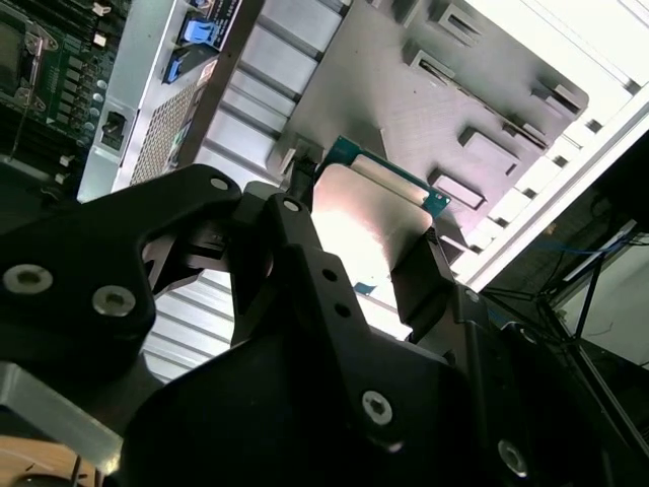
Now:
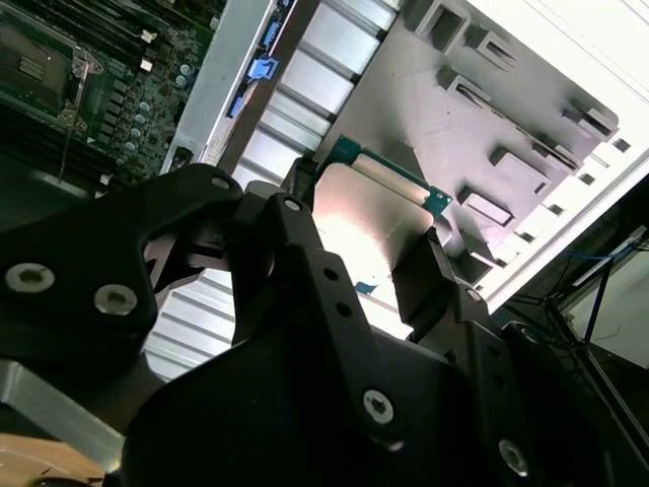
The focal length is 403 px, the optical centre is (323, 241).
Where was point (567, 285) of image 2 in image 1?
[558, 281]
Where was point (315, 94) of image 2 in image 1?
[279, 73]
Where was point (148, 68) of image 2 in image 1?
[102, 43]
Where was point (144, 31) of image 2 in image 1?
[95, 4]
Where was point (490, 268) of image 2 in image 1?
[462, 252]
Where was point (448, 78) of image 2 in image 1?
[412, 54]
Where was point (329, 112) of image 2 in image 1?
[293, 91]
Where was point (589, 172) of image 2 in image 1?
[562, 155]
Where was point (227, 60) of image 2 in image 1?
[151, 16]
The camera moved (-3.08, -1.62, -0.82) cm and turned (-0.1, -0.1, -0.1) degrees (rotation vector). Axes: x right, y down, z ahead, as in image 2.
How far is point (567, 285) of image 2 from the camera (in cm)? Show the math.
Same point in image 1: (558, 281)
Lens distortion: small
Corrected for the turn = (558, 281) rotated by (0.1, 0.1, 0.1) degrees = (559, 281)
Parallax in x = 559 - 567 = -8 px, too small to triangulate
Depth by eye ≈ 136.3 cm
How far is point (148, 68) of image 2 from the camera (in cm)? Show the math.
Same point in image 1: (102, 43)
Lens distortion: small
Corrected for the turn = (102, 43) rotated by (0.1, 0.1, 0.1) degrees = (103, 42)
Parallax in x = 103 - 148 = -45 px
Pixels from centre = 103 - 323 = -220 px
Depth = (focal length · move right - pixels from centre · move ahead) / parallax = (403 · (-3.08) - (-220) · (-0.82)) / (-45) = (-1241.24 - 180.4) / (-45) = -1421.64 / (-45) = 31.6 cm
